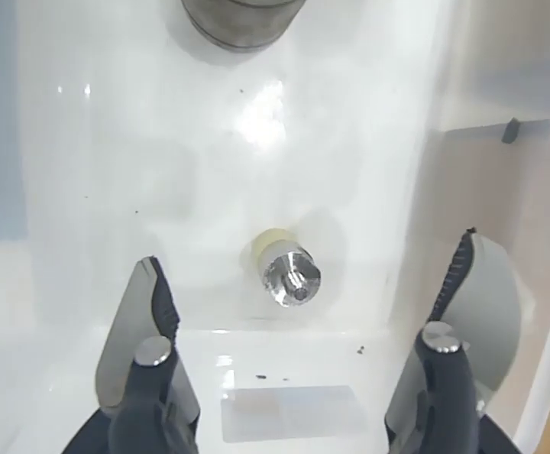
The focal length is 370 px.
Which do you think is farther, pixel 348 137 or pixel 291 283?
pixel 348 137

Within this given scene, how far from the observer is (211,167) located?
0.600 ft

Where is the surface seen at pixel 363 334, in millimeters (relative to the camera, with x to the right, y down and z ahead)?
(52, 64, 212)

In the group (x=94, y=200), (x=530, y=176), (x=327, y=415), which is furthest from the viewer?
(x=94, y=200)

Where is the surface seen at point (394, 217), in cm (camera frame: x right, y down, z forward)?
(6.6, -0.6, 20.1)

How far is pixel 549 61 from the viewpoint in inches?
4.98

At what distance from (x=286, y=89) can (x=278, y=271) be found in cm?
9.0

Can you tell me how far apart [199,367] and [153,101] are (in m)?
0.13

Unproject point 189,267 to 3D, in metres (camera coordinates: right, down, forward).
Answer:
(-0.044, 0.021, 0.192)

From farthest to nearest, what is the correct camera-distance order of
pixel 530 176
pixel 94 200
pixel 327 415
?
pixel 94 200, pixel 327 415, pixel 530 176

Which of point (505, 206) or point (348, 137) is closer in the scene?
point (505, 206)

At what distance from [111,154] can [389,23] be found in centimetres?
14.8

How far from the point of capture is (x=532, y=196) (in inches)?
5.12

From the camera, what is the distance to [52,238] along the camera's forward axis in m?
0.18

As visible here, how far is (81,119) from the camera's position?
0.17m

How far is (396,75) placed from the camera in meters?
0.19

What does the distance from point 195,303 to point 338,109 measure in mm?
125

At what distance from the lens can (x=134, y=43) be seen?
0.17 meters

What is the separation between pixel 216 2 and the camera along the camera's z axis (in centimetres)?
11.9

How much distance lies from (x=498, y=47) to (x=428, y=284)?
118mm

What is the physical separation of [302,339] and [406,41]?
0.553ft

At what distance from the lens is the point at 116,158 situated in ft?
0.58

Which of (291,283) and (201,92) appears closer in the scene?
(291,283)
